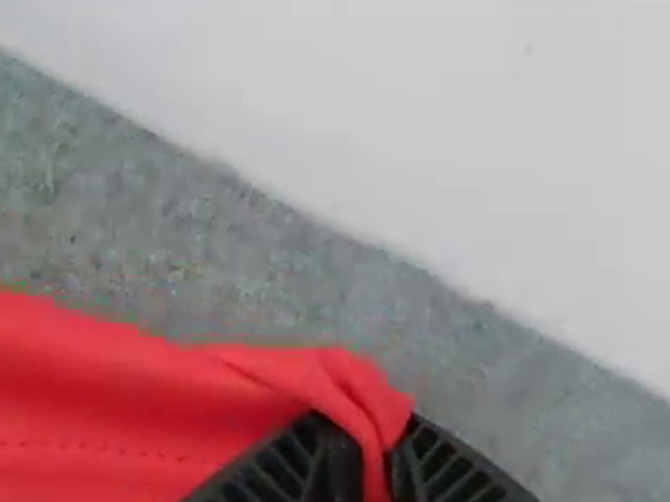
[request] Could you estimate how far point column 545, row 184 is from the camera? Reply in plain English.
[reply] The depth at point column 545, row 184 is 36.4 centimeters.
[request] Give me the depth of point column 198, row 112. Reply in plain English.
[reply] The depth of point column 198, row 112 is 37.6 centimeters.
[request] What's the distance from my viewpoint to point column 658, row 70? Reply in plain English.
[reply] Point column 658, row 70 sits 31.3 centimeters from the camera.
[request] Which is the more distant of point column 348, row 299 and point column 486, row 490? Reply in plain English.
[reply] Comparing point column 486, row 490 and point column 348, row 299, the more distant object is point column 348, row 299.
